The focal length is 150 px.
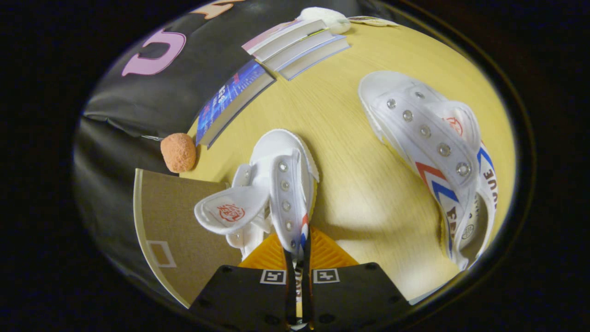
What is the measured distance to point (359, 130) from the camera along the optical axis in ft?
0.542

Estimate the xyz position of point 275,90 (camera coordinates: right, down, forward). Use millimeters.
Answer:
(-43, -179, 248)

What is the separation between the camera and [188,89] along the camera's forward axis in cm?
42.0

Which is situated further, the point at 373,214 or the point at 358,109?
the point at 358,109

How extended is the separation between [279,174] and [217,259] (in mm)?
162

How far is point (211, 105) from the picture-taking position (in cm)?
33.1

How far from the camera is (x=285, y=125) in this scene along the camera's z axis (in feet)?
0.727

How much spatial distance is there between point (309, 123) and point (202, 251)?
0.246 metres

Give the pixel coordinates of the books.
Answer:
(295, 44)

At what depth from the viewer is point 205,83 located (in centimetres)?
44.2

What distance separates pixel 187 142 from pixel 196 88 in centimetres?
34.5

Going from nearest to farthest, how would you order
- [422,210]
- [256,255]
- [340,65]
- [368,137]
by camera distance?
[256,255]
[422,210]
[368,137]
[340,65]

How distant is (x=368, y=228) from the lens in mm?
144

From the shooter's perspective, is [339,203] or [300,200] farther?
[339,203]

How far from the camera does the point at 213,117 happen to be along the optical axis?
0.293 m

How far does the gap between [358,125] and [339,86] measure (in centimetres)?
8.2

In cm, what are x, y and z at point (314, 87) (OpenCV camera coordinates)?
(2.5, -15.3, 20.4)

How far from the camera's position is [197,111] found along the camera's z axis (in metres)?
0.550
